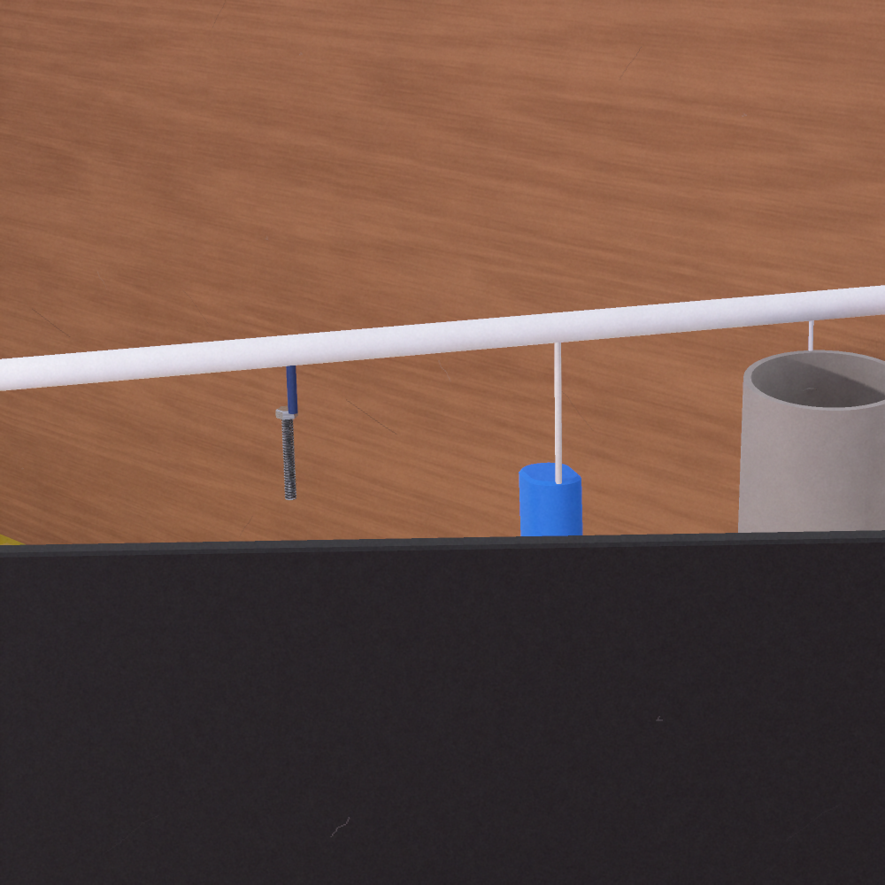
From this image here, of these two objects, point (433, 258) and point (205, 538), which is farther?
point (205, 538)

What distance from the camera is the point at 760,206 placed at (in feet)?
4.079

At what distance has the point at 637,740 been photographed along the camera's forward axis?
0.657 m

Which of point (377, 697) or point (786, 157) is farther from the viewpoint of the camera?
point (786, 157)

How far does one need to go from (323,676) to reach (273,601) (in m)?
0.026

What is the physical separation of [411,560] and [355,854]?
0.092 meters

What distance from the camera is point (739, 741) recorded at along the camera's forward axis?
65.7 cm

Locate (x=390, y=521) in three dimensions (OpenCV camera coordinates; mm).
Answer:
(-34, 52, 1529)

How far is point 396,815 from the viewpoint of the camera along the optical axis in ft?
2.182

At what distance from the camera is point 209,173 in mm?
1584

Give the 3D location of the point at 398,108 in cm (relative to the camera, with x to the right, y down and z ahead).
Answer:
(-2.7, -20.7, 143.1)

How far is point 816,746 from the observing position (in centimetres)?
65.7

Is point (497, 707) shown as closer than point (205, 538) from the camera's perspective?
Yes

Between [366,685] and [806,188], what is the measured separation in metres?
0.637

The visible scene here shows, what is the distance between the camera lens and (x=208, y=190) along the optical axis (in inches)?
62.56

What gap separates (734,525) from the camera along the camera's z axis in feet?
4.298

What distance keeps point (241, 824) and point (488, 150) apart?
776mm
